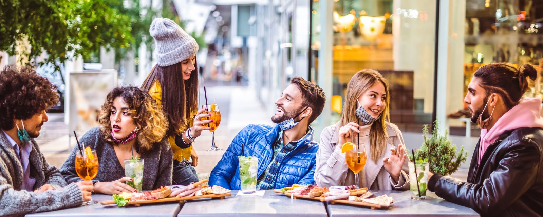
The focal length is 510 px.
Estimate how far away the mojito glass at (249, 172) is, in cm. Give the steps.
Edges: (248, 156), (248, 193)
Real size ≈ 17.6 cm
Apparent size = 193 - 156 = 37 px
Distance from the camera = focal length · real size / apparent size = 510 · 17.6 / 37 = 242.6 cm
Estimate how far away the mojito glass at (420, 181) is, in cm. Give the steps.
Edges: (418, 161), (418, 200)
Real size ≈ 17.6 cm
Apparent size = 200 - 161 = 39 px
Distance from the camera = focal length · real size / apparent size = 510 · 17.6 / 39 = 230.2 cm
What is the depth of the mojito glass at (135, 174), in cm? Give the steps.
Edges: (136, 158), (136, 191)
Real size ≈ 15.3 cm
Apparent size = 191 - 158 = 33 px
Distance from the camera = focal length · real size / apparent size = 510 · 15.3 / 33 = 236.5 cm
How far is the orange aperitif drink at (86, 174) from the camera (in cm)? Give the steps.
Edges: (87, 146), (87, 205)
Real size ≈ 25.9 cm
Apparent size = 205 - 146 = 59 px
Distance from the camera = focal length · real size / apparent size = 510 · 25.9 / 59 = 223.9 cm
